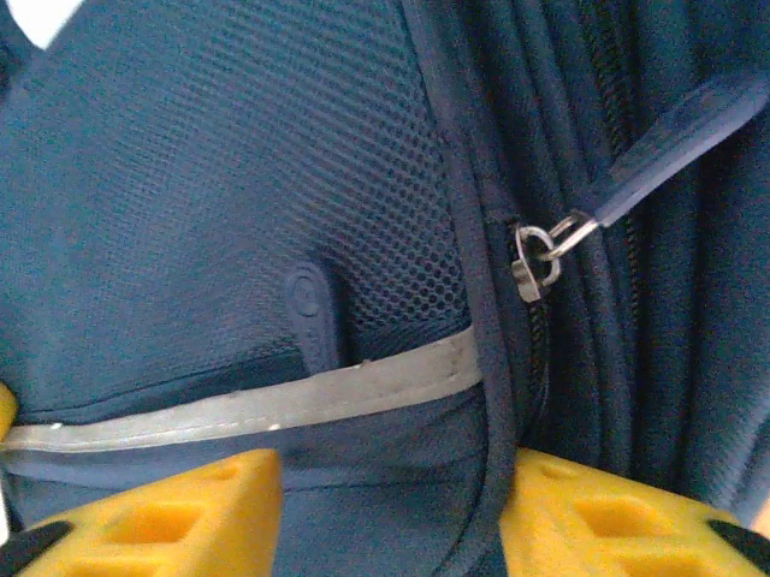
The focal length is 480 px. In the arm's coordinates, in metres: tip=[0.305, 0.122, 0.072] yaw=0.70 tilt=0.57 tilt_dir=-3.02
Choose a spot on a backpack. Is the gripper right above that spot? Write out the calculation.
Backpack: pixel (273, 204)
Where the gripper would land: (392, 468)
Error right in the image: about -0.026 m
Error up in the image: about 0.052 m
Image right, in the arm's axes = (cos(yaw), sin(yaw)) = (cos(0.70), sin(0.70)) = (0.765, 0.644)
Image up, in the arm's axes = (-sin(yaw), cos(yaw)) = (-0.644, 0.765)
Move = error right * image right + error up * image up = -0.026 * (0.765, 0.644) + 0.052 * (-0.644, 0.765) = (-0.053, 0.023) m
New position = tip + move = (0.305, 0.122) + (-0.053, 0.023) = (0.252, 0.145) m
Length of the move = sqrt((-0.053)^2 + 0.023^2) = 0.058 m
Lined up (within 0.02 m)? 0.058 >= 0.02, so no
